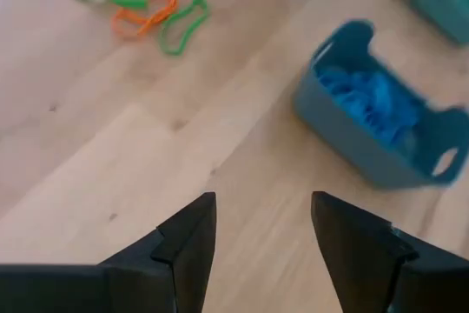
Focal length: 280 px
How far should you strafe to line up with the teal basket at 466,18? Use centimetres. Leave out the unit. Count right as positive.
27.4
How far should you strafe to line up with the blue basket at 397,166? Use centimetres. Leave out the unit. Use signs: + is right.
11.7
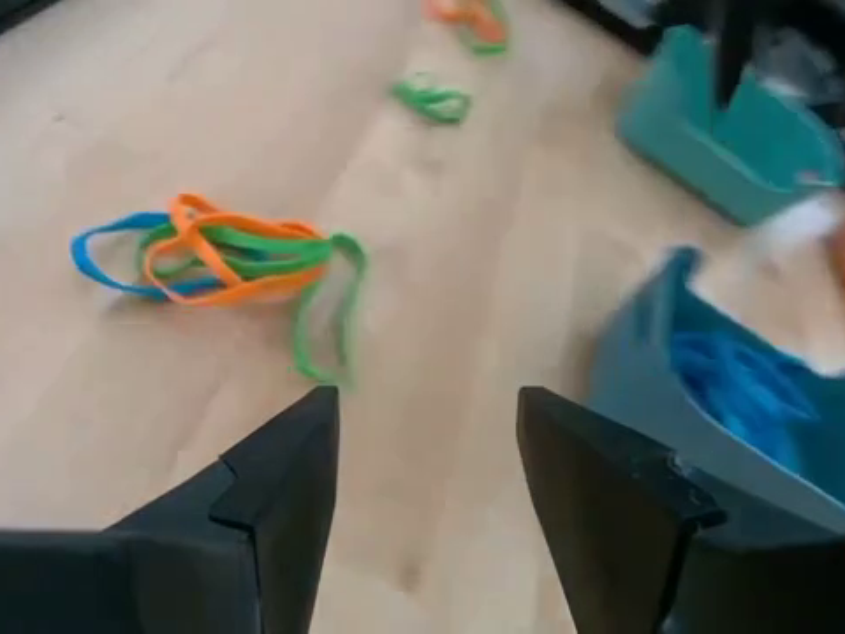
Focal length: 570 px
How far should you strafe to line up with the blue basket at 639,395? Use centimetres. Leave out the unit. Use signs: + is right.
9.6
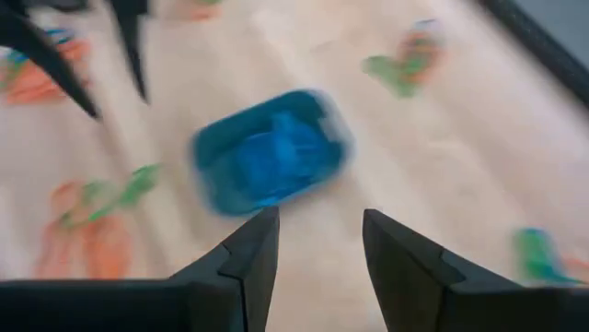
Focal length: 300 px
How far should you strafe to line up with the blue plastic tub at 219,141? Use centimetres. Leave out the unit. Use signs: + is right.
-9.6
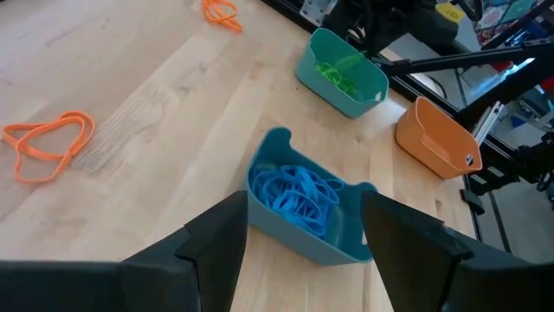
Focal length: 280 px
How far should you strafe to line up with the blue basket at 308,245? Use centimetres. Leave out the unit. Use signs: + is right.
1.8
